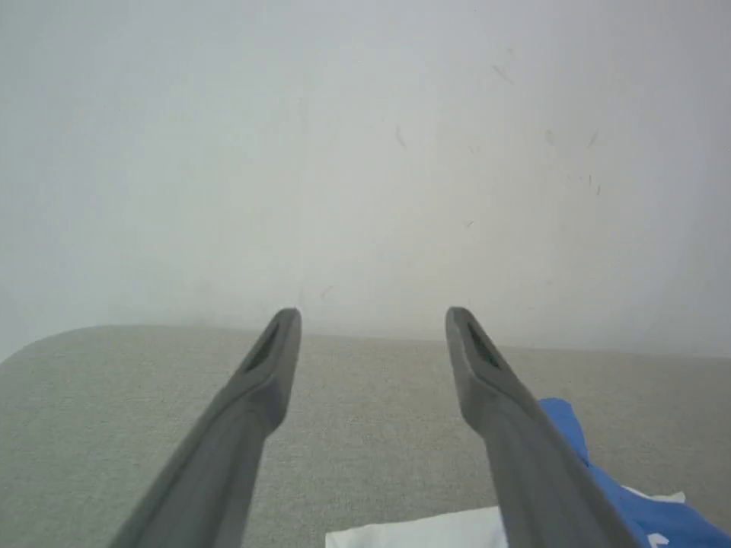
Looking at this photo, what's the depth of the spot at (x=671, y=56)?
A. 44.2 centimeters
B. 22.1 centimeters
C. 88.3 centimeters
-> A
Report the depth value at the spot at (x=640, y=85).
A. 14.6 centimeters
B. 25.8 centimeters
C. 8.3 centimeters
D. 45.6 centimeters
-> D
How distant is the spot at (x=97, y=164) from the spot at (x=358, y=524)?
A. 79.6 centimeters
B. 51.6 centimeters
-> B
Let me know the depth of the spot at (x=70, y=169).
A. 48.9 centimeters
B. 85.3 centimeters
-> A
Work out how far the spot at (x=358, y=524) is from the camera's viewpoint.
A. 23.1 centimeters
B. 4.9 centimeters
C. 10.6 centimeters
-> A
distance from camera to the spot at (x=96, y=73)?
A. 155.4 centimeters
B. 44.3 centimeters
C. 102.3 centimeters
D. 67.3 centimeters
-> B
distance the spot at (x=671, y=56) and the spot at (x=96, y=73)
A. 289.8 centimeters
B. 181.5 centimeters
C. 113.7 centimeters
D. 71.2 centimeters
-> D
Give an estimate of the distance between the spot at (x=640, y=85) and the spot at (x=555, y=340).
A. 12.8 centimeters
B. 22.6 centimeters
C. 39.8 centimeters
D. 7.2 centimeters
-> C
